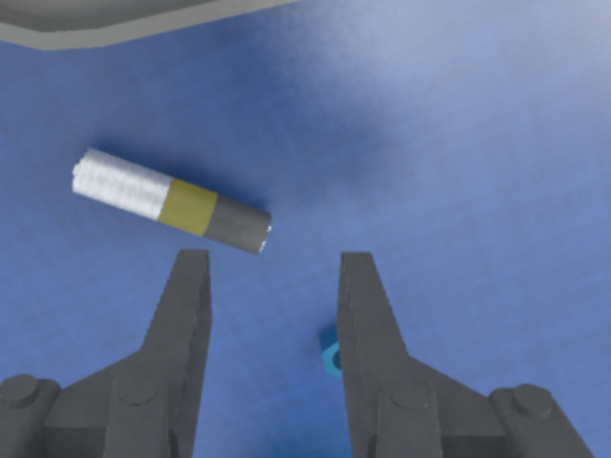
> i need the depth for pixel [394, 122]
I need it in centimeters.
13.8 cm.
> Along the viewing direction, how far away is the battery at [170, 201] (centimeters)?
13.4 cm.
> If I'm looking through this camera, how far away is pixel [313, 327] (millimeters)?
166 mm.
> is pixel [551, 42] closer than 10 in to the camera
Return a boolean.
True
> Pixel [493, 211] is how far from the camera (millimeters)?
151 mm.
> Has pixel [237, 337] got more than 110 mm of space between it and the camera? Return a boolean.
True
